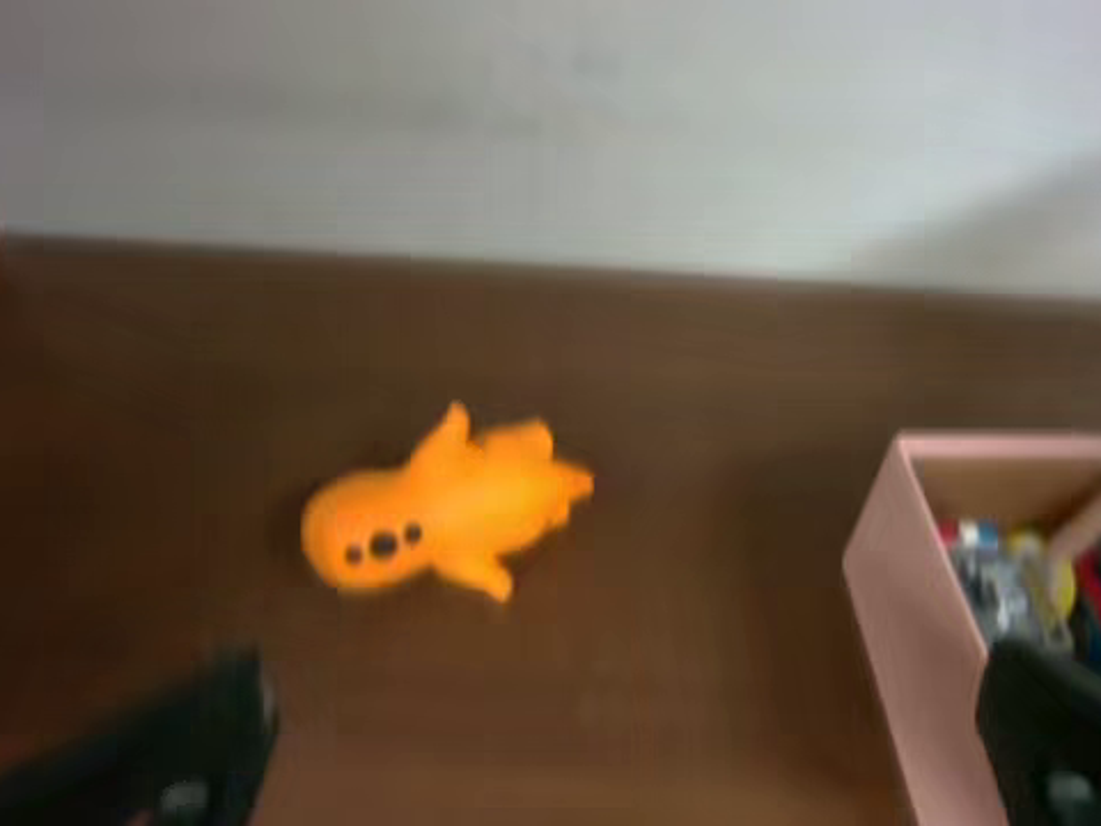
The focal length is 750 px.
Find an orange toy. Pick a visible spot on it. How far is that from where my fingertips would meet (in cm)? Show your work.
Where the fingertips would meet: pixel (626, 678), depth ≈ 9.5 cm
Orange toy: pixel (455, 512), depth ≈ 37.8 cm
Forward = object depth - fingertip depth = 37.8 - 9.5 = 28.3 cm
Right of the fingertips ≈ -9.0 cm
Down from the fingertips ≈ 1.6 cm
Distance = sqrt(forward^2 + right^2 + down^2) = sqrt(28.3^2 + (-9.0)^2 + 1.6^2) = 29.7 cm
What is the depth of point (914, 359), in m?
0.584
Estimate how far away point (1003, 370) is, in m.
0.578
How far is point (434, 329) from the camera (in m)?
0.577
